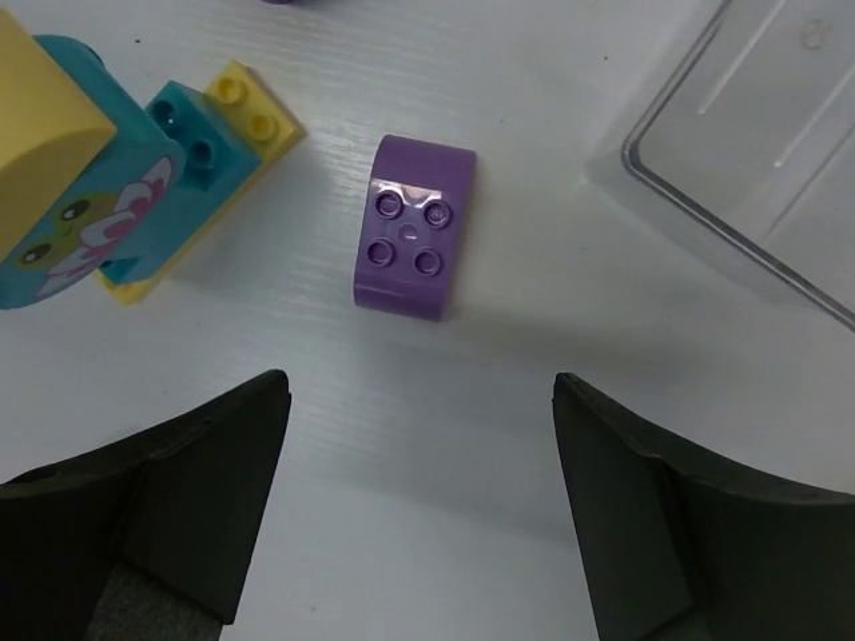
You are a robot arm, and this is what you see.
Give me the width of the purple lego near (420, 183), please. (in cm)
A gripper closing on the purple lego near (420, 183) needs an opening of about 3.2 centimeters.
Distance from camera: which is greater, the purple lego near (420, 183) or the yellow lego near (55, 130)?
Ranking the purple lego near (420, 183) and the yellow lego near (55, 130) by depth, the farther comes out as the purple lego.
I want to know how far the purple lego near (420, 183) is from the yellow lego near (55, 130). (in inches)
As the crow flies, the purple lego near (420, 183) to the yellow lego near (55, 130) is 3.9 inches.
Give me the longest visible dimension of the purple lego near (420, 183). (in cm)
The longest visible dimension of the purple lego near (420, 183) is 5.8 centimeters.
